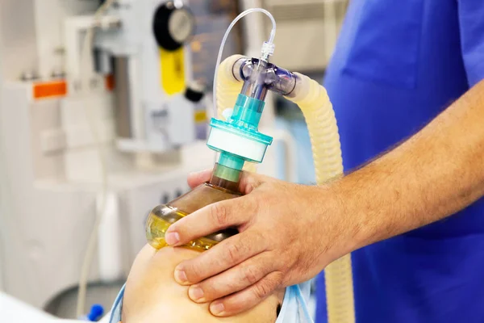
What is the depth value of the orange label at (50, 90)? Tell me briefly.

From the viewpoint of this photo, the orange label at (50, 90) is 197.1 cm away.

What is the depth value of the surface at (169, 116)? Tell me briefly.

From the viewpoint of this photo, the surface at (169, 116) is 201.0 cm away.

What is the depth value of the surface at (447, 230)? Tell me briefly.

From the viewpoint of this photo, the surface at (447, 230) is 132.1 cm away.

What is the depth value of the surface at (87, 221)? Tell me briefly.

From the viewpoint of this photo, the surface at (87, 221) is 197.3 cm away.

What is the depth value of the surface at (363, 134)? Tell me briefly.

From the viewpoint of this photo, the surface at (363, 134) is 139.1 cm away.

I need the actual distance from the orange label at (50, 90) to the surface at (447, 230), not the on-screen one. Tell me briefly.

The distance from the orange label at (50, 90) to the surface at (447, 230) is 91.6 cm.

